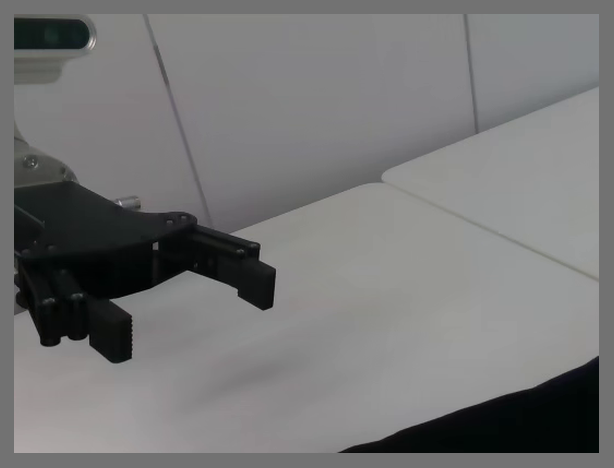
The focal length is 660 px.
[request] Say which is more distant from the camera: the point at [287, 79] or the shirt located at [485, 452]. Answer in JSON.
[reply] {"result": "point at [287, 79]"}
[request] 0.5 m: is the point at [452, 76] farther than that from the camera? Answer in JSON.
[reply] {"result": true}
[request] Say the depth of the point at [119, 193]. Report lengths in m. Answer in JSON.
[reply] {"result_m": 0.816}
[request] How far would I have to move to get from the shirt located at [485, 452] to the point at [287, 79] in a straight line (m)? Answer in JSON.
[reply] {"result_m": 0.549}
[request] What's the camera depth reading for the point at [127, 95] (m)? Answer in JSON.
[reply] {"result_m": 0.773}
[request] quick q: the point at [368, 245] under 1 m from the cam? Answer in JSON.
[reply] {"result": true}
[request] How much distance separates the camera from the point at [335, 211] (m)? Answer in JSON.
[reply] {"result_m": 0.793}
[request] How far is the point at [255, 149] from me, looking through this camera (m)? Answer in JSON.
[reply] {"result_m": 0.849}
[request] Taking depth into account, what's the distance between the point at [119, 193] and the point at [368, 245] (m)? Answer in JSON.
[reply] {"result_m": 0.325}
